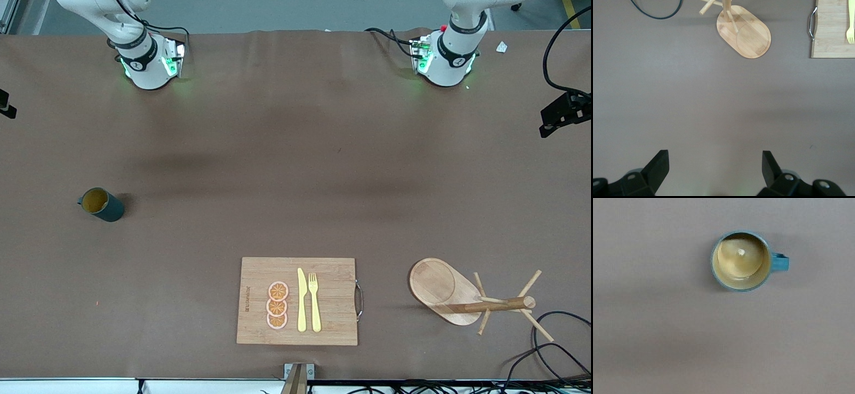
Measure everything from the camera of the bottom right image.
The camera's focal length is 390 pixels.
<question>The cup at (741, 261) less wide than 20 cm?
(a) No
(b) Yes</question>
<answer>(b)</answer>
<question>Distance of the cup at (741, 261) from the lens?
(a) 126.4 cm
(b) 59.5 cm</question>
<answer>(b)</answer>
